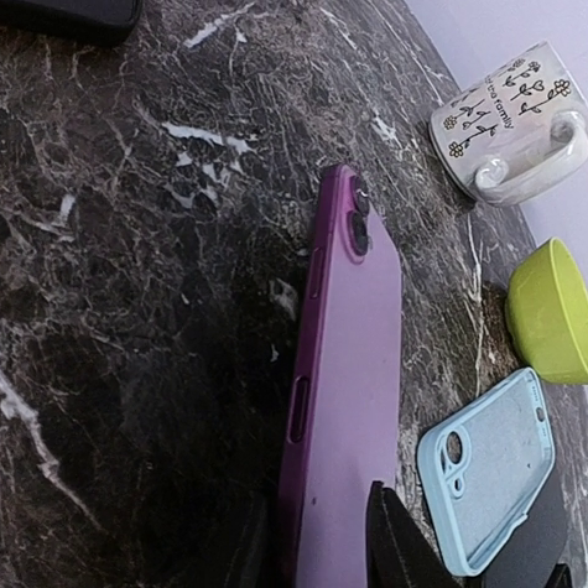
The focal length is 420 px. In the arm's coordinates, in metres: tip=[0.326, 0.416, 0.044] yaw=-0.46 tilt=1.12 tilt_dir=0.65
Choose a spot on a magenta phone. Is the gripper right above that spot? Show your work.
Magenta phone: at (341, 446)
Spot straight below the gripper: (317, 507)
Offset right in the image: about 0.005 m
Offset up in the image: about 0.016 m
Image right, in the arm's axes = (cos(yaw), sin(yaw)) = (cos(-0.46), sin(-0.46)) = (0.896, -0.444)
Image up, in the arm's axes = (-sin(yaw), cos(yaw)) = (0.444, 0.896)
Move = offset right * image right + offset up * image up = 0.005 * (0.896, -0.444) + 0.016 * (0.444, 0.896) = (0.012, 0.012) m
New position = tip + move = (0.326, 0.416) + (0.012, 0.012) = (0.338, 0.428) m
Distance to move = sqrt(0.012^2 + 0.012^2) = 0.017 m
Lined up (within 0.02 m)? 0.017 < 0.02, so yes
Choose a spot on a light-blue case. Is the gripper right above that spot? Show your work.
Light-blue case: at (480, 495)
Spot straight below the gripper: (317, 507)
Offset right in the image: about 0.132 m
Offset up in the image: about -0.001 m
Image right, in the arm's axes = (cos(yaw), sin(yaw)) = (cos(-0.46), sin(-0.46)) = (0.896, -0.444)
Image up, in the arm's axes = (-sin(yaw), cos(yaw)) = (0.444, 0.896)
Move = offset right * image right + offset up * image up = 0.132 * (0.896, -0.444) + (-0.001) * (0.444, 0.896) = (0.118, -0.060) m
New position = tip + move = (0.326, 0.416) + (0.118, -0.060) = (0.444, 0.356) m
Distance to move = sqrt(0.118^2 + (-0.060)^2) = 0.132 m
Lined up (within 0.02 m)? 0.132 >= 0.02, so no
